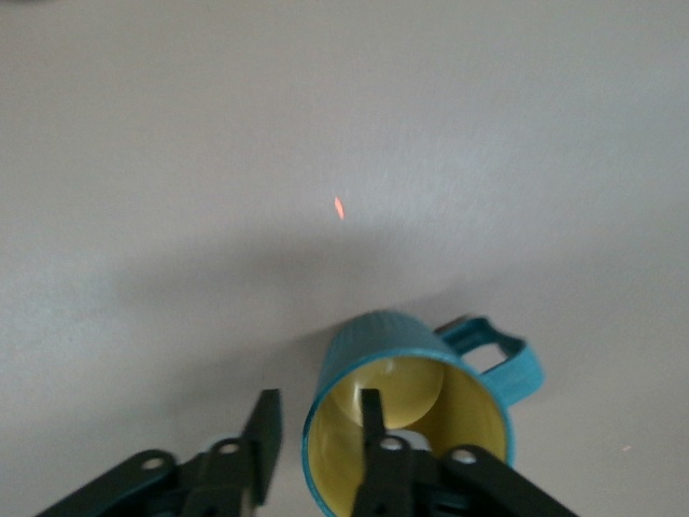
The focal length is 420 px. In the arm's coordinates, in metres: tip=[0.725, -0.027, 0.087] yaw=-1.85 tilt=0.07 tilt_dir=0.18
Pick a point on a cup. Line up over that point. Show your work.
Cup: pixel (366, 345)
Where the gripper would land: (319, 411)
Offset right in the picture ≈ 0.020 m
Offset up in the picture ≈ 0.022 m
Picture right, in the arm's axes = (cos(yaw), sin(yaw)) = (cos(-1.85), sin(-1.85)) = (-0.276, -0.961)
Picture up, in the arm's axes = (-sin(yaw), cos(yaw)) = (0.961, -0.276)
Move = offset right × picture right + offset up × picture up = 0.020 × (-0.276, -0.961) + 0.022 × (0.961, -0.276) = (0.016, -0.025) m
Target = tip + move = (0.725, -0.027) + (0.016, -0.025) = (0.741, -0.052) m
Distance to move = √(0.016² + (-0.025)²) = 0.030 m
Lined up to begin with (within 0.02 m)? 0.030 ≥ 0.02, so no
